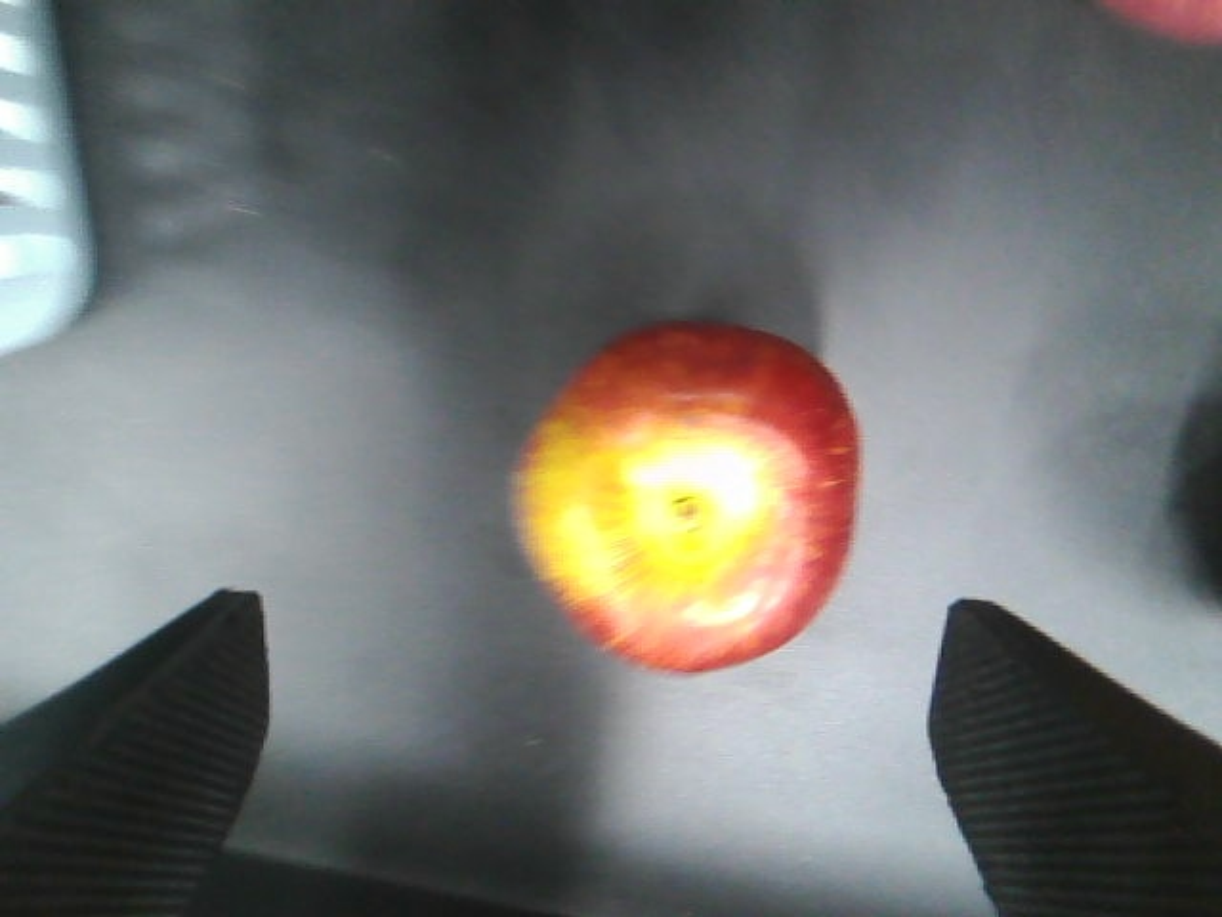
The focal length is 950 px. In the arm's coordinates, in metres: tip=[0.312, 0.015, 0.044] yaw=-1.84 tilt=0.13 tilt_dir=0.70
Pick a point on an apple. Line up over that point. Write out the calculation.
Apple: pixel (688, 497)
Where the gripper would land: (639, 490)
Error right in the picture ≈ 0.009 m
Error up in the picture ≈ 0.000 m
Picture right, in the arm's axes = (cos(yaw), sin(yaw)) = (cos(-1.84), sin(-1.84)) = (-0.266, -0.964)
Picture up, in the arm's axes = (-sin(yaw), cos(yaw)) = (0.964, -0.266)
Move = error right × picture right + error up × picture up = 0.009 × (-0.266, -0.964) + 0.000 × (0.964, -0.266) = (-0.002, -0.009) m
New position = tip + move = (0.312, 0.015) + (-0.002, -0.009) = (0.310, 0.006) m
Distance to move = √((-0.002)² + (-0.009)²) = 0.009 m
Already lined up (within 0.02 m)? 0.009 < 0.02, so yes
